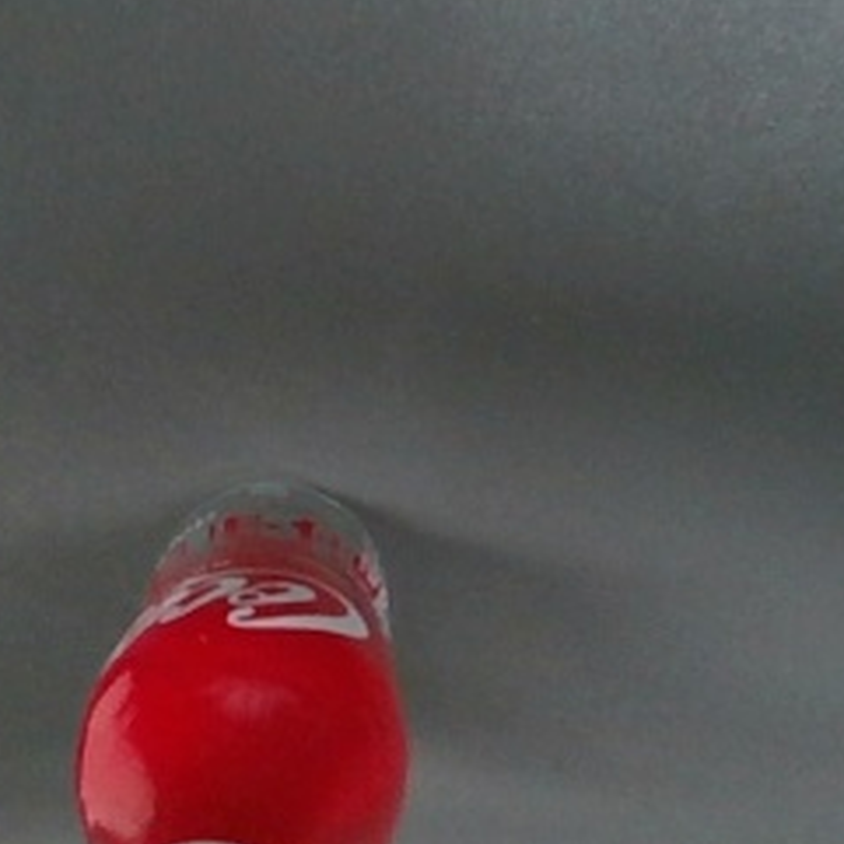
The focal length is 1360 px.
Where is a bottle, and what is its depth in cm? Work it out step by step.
Position in the image: (239, 751)
Opposite edges: (84, 827), (395, 835)
Size in the image = sqrt((395 - 84)**2 + (835 - 827)**2) = 311 px
Real size ~ 4.3 cm
Distance from the camera = focal length * real size / size in the image = 1360 * 4.3 / 311 = 18.8 cm
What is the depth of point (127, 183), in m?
0.296
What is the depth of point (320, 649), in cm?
19.1
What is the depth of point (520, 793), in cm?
31.9
